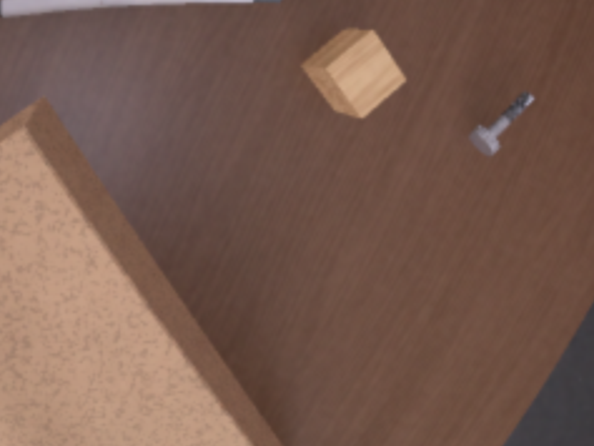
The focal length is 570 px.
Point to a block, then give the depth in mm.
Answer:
[354,71], 200 mm

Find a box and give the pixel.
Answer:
[28, 384]

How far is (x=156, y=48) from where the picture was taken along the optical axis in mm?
194

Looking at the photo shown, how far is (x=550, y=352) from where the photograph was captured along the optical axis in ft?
1.08

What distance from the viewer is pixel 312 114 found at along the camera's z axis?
0.735 ft

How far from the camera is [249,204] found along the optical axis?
22.6 cm

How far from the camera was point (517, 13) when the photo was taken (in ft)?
0.80

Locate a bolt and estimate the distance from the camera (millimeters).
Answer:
(497,124), 248 millimeters

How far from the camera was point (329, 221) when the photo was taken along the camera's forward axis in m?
0.24

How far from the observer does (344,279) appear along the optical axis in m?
0.25

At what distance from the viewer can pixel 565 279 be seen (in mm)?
313

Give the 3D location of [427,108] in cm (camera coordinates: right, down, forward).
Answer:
(5.7, -5.1, 24.3)

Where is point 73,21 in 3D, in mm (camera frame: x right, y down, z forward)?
(-76, -73, 180)
